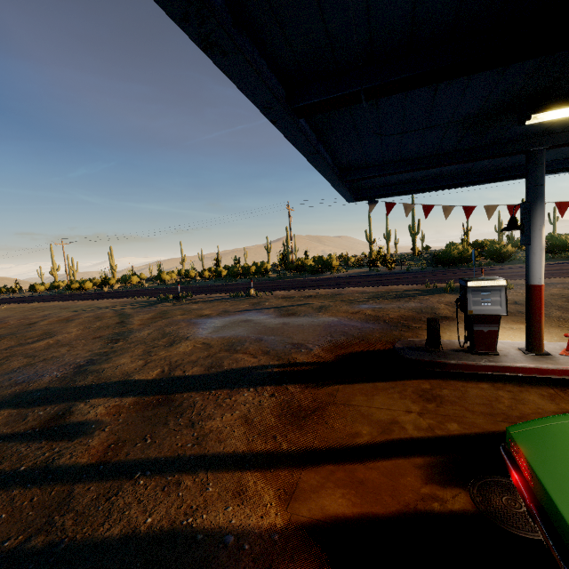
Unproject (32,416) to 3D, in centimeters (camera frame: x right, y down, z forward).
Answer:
(-462, 242, 522)

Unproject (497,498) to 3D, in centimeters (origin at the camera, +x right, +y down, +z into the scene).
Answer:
(207, 208, 277)

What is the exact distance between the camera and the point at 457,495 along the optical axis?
2834mm

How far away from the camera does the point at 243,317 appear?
1228 centimetres

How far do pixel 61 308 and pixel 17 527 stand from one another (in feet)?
81.9

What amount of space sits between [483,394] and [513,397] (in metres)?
0.40

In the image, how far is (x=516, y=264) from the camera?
22.3 m

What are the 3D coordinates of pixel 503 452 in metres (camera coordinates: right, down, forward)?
(1.91, 1.46, 2.48)

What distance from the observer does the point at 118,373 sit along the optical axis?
6.91 metres

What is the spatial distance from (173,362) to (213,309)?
750 cm

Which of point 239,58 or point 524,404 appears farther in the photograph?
point 524,404

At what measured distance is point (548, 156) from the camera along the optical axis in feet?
21.4

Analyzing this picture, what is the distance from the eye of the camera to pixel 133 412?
501 centimetres

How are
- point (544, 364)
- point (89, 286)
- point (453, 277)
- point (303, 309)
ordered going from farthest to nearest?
point (89, 286) > point (453, 277) > point (303, 309) > point (544, 364)

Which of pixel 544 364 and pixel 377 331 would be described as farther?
pixel 377 331

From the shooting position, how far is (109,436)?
14.3ft

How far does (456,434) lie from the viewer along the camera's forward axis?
374 centimetres

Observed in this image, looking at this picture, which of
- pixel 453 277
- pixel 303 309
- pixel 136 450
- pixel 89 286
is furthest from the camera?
pixel 89 286

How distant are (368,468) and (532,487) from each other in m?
1.61

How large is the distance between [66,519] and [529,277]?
7.89 meters

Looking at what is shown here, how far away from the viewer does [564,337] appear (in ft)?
22.3

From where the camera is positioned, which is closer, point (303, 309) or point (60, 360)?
point (60, 360)

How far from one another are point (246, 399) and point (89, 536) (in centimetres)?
271
